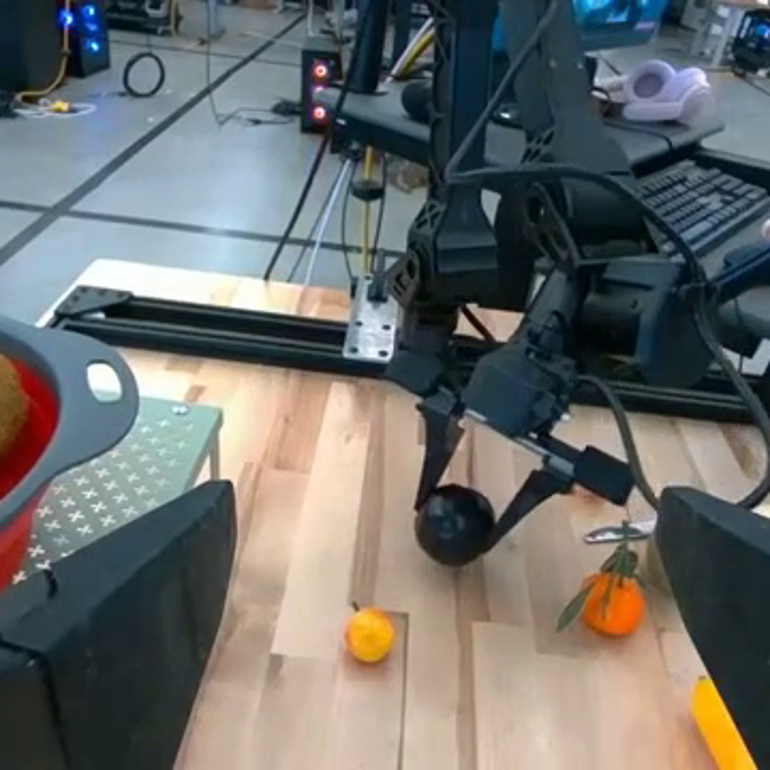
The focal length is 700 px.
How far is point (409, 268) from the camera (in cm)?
63.7
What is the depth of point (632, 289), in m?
0.429
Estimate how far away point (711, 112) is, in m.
1.181
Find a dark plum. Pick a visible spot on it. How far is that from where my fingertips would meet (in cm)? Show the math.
Where the fingertips would meet: at (451, 512), depth ≈ 11.0 cm
Dark plum: at (450, 525), depth ≈ 49.3 cm
Ahead = object depth − fingertip depth = 49.3 − 11.0 = 38.3 cm
Right of the fingertips ≈ 3.5 cm
Down from the fingertips ≈ 7.6 cm
Distance = √(ahead² + right² + down²) = √(38.3² + 3.5² + 7.6²) = 39.2 cm
